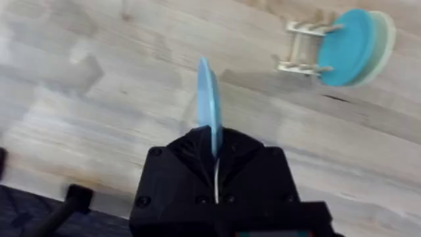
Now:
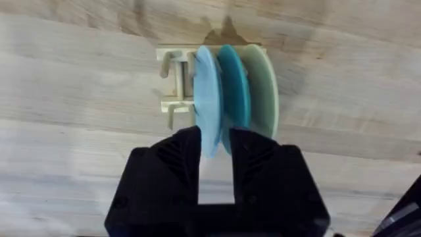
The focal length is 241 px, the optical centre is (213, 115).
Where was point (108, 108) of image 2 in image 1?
[237, 64]
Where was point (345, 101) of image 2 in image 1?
[410, 88]
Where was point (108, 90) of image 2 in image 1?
[242, 50]
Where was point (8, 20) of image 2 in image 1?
out of view
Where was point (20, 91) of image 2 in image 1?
[183, 41]
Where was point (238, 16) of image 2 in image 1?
[339, 12]
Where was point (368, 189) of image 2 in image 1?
out of view
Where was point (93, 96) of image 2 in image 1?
[230, 53]
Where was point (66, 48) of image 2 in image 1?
[226, 16]
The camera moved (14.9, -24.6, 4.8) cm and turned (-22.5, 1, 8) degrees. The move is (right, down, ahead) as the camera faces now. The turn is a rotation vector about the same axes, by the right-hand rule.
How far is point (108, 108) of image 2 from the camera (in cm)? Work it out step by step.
Match in image 1: (237, 64)
Lens distortion: small
Without the rotation = (237, 64) rotated by (22.5, -1, -8) degrees = (221, -53)
Parallax in y = -53 − 108 = -161 px
Pixels from centre = -53 − 115 = -168 px
Depth = (focal length × move down − pixels from centre × move ahead) ÷ parallax = (241 × (-24.6) − (-168) × 4.8) ÷ (-161) = (-5928.6 − (-806.4)) ÷ (-161) = -5122.2 ÷ (-161) = 31.8 cm
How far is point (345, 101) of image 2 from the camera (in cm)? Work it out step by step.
Match in image 1: (410, 88)
Lens distortion: small
Without the rotation = (410, 88) rotated by (22.5, -1, -8) degrees = (420, -50)
Parallax in y = -50 − 101 = -151 px
Pixels from centre = -50 − 115 = -165 px
Depth = (focal length × move down − pixels from centre × move ahead) ÷ parallax = (241 × (-24.6) − (-165) × 4.8) ÷ (-151) = (-5928.6 − (-792)) ÷ (-151) = -5136.6 ÷ (-151) = 34.0 cm
